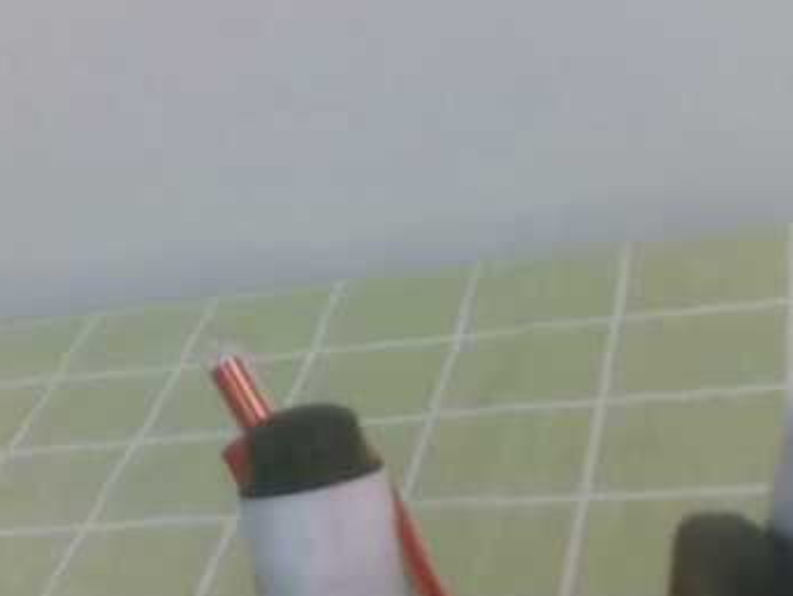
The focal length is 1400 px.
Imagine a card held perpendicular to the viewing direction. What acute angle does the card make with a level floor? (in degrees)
Approx. 61°
